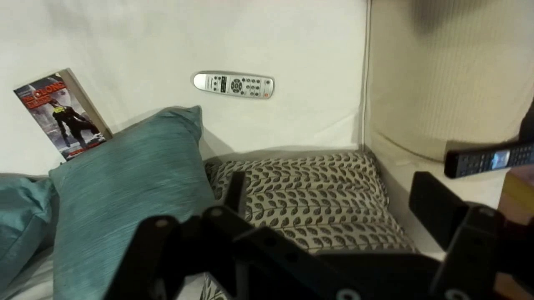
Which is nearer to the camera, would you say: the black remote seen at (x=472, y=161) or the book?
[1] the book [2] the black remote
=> 2
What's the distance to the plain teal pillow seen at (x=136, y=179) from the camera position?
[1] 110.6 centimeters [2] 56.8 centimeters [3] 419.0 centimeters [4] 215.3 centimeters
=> 2
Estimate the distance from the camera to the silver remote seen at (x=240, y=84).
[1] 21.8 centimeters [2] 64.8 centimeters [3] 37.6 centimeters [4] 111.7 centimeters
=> 2
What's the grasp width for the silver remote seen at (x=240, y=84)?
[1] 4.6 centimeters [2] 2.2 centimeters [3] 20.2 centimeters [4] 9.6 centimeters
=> 1
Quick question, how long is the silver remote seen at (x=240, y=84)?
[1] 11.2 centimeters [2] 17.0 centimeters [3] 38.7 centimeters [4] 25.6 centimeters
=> 2
